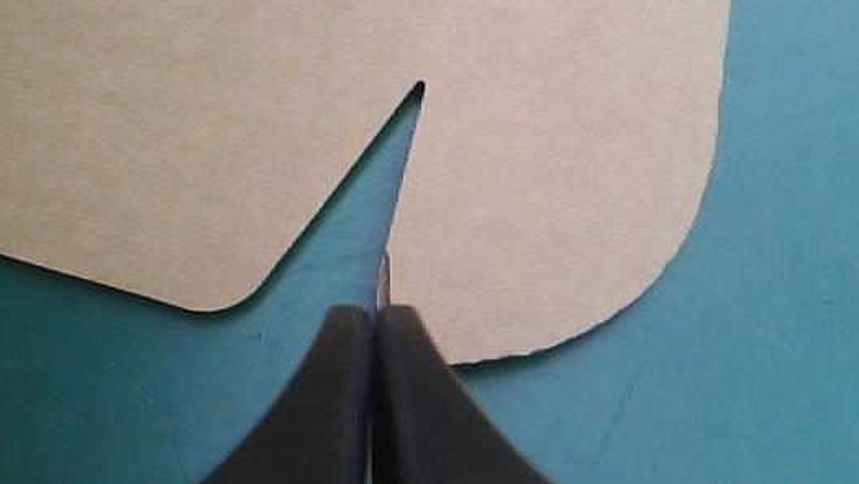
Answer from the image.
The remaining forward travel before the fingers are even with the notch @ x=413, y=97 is 158 mm.
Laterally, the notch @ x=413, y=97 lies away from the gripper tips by 16 mm to the right.
